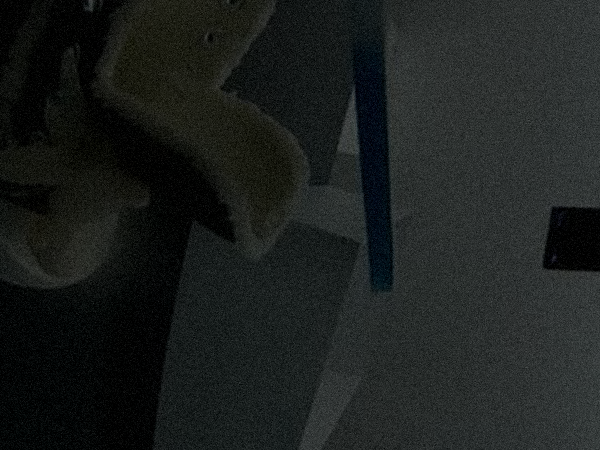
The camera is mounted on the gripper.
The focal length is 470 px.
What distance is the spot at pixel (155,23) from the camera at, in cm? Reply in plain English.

Estimated at 16.7cm.

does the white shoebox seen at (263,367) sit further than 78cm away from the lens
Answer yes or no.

No.

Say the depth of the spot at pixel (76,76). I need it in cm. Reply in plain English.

I'd estimate 13.3cm.

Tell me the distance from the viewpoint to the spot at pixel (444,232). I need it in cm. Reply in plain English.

About 149.9cm.

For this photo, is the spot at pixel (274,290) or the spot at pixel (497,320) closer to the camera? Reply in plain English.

It's the spot at pixel (274,290).

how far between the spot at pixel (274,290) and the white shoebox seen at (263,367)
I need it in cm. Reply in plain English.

I get 6.9cm.

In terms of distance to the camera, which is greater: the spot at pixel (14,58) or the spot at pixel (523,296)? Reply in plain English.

the spot at pixel (523,296)

